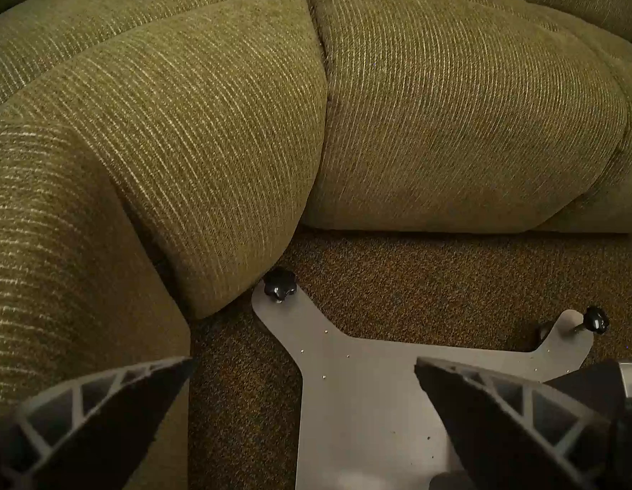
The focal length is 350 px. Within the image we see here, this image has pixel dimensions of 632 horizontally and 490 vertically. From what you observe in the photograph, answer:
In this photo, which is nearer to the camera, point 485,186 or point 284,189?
point 284,189

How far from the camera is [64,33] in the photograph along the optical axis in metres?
0.357

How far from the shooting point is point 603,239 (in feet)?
3.188

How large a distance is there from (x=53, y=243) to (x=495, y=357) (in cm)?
70.9

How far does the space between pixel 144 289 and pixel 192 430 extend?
0.355 metres

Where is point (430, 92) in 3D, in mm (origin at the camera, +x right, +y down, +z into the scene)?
(166, -221, 497)

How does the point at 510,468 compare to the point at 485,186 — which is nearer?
the point at 510,468

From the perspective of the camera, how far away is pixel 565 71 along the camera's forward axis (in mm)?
543

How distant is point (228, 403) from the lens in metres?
0.589

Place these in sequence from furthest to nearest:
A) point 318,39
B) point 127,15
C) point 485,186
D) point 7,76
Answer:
point 485,186 → point 318,39 → point 127,15 → point 7,76

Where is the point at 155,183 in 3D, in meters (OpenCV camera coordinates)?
(-0.154, -0.061, 0.328)

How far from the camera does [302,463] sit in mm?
504

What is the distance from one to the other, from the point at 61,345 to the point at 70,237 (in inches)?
2.63

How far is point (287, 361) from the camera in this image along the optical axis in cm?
64.0

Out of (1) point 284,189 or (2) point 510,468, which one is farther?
(1) point 284,189

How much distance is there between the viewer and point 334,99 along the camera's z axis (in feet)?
1.597

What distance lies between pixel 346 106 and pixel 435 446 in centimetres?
55.8

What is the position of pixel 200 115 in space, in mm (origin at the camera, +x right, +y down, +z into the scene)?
(-119, -137, 357)

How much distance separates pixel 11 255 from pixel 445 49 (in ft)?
1.842

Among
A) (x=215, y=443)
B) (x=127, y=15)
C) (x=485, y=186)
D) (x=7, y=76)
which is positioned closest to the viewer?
(x=7, y=76)

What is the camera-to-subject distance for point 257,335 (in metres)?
0.659

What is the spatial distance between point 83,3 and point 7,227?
0.433 meters

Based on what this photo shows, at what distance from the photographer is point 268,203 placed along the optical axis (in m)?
0.449
